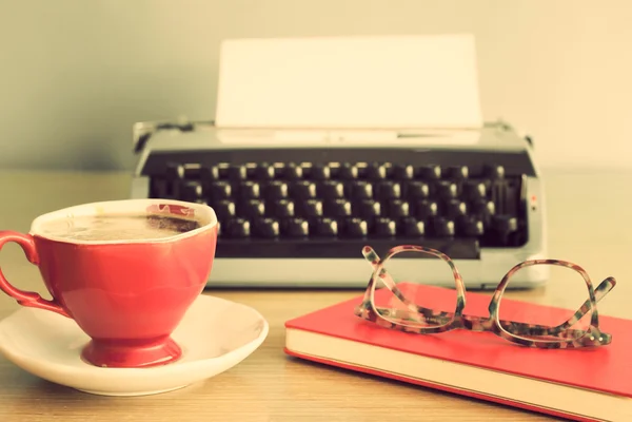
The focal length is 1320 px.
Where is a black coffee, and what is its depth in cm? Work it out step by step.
Pixel: (118, 227)
Endpoints: (40, 229), (200, 225)
Size in the image = sqrt((200 - 40)**2 + (229 - 225)**2) = 160 px
True size ~ 9.1 cm
Depth = focal length * true size / size in the image = 1320 * 9.1 / 160 = 75.1 cm
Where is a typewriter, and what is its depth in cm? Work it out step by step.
Pixel: (347, 190)
Endpoints: (138, 165), (542, 215)
Size in the image = sqrt((542 - 138)**2 + (215 - 165)**2) = 407 px
True size ~ 29.1 cm
Depth = focal length * true size / size in the image = 1320 * 29.1 / 407 = 94.4 cm
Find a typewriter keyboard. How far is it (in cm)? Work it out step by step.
Pixel: (349, 200)
Endpoints: (150, 191), (522, 210)
Size in the image = sqrt((522 - 150)**2 + (210 - 191)**2) = 372 px
True size ~ 26.6 cm
Depth = focal length * true size / size in the image = 1320 * 26.6 / 372 = 94.4 cm
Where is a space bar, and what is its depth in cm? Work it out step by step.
Pixel: (339, 247)
Endpoints: (217, 249), (478, 247)
Size in the image = sqrt((478 - 217)**2 + (249 - 247)**2) = 261 px
True size ~ 18.2 cm
Depth = focal length * true size / size in the image = 1320 * 18.2 / 261 = 92.0 cm
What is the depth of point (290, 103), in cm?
106.8
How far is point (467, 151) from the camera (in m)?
0.956
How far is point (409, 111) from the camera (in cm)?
105.5
